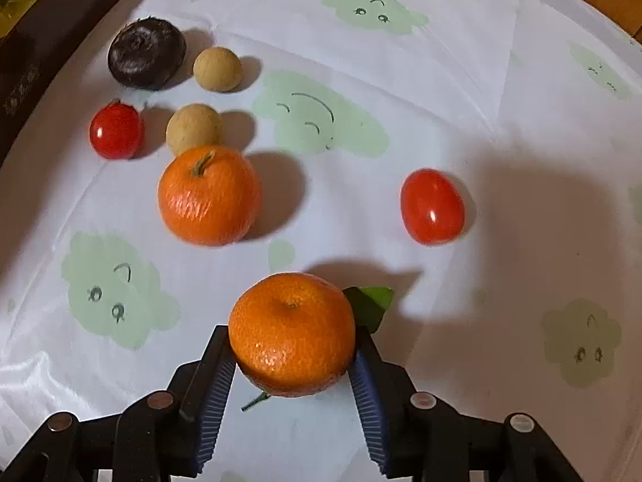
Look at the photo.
> If this photo were flipped top to bottom, would the mandarin seen at (292, 335) appear to the left or right of the dark wrinkled fruit seen at (147, 52)?
right
> If the robot visits the mandarin seen at (292, 335) first and then the cherry tomato seen at (117, 131), which way does it travel between them, right or left?
left
